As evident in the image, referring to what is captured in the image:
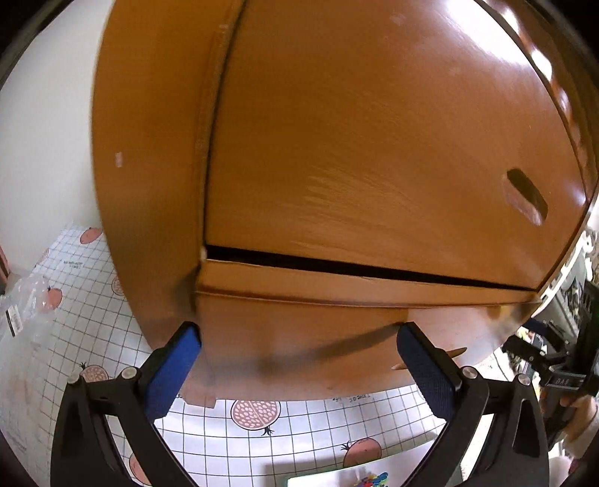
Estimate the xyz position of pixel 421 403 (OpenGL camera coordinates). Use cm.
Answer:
(21.9, -26.6, -30.6)

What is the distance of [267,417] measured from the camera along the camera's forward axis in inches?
9.88

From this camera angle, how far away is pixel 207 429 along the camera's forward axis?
0.697 feet

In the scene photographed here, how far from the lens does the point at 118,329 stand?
11.10 inches

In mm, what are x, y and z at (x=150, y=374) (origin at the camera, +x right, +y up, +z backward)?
(-55, -44, -63)

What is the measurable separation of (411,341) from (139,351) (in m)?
0.368

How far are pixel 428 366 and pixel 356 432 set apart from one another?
0.921 ft

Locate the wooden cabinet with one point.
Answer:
[374,150]

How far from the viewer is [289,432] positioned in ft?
0.783

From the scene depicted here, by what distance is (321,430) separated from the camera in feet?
0.821

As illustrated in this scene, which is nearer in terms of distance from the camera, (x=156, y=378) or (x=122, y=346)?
(x=156, y=378)

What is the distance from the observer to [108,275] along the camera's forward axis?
347mm

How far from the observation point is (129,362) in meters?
0.252

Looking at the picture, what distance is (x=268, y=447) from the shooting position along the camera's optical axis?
0.708 ft

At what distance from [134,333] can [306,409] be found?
0.295m

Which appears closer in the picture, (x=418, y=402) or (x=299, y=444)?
(x=299, y=444)

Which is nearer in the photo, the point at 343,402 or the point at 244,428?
the point at 244,428
